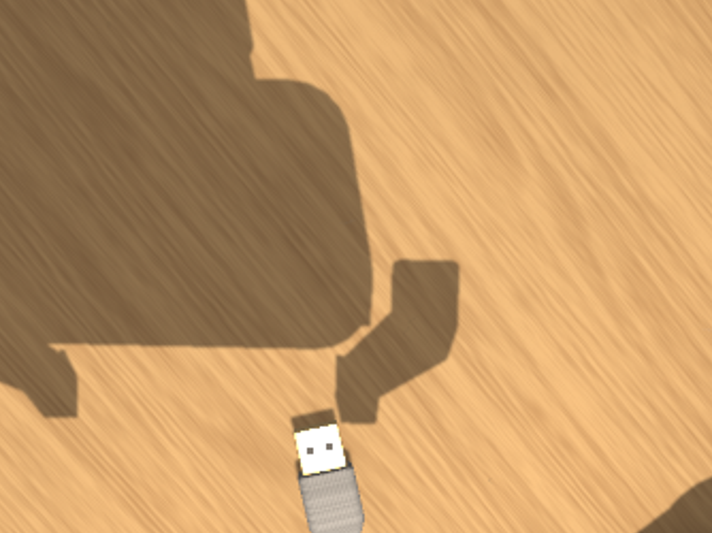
From the camera, how far is the plug at <329, 487>? Measure in inches. Number only.

8

From the camera, how far is the spot at <704, 131>? Measure in inches. Number only.

8

From the camera, how far is the spot at <75, 333>? Measure in inches. Number only.

8

